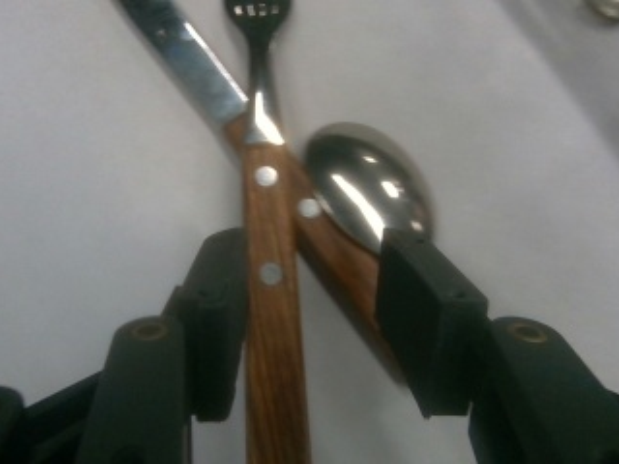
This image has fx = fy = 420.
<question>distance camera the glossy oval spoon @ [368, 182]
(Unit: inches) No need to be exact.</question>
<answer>That's 5 in.</answer>
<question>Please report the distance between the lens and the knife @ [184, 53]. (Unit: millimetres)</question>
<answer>Close to 137 mm.</answer>
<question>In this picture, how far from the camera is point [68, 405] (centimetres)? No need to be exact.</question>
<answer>The camera is 6 cm from point [68, 405].</answer>
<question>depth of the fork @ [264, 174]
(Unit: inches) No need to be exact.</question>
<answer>The camera is 5 in from the fork @ [264, 174].</answer>
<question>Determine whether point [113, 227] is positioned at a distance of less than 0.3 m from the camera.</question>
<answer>yes</answer>
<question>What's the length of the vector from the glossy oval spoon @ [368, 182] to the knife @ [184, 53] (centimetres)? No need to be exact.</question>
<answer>Looks like 7 cm.</answer>
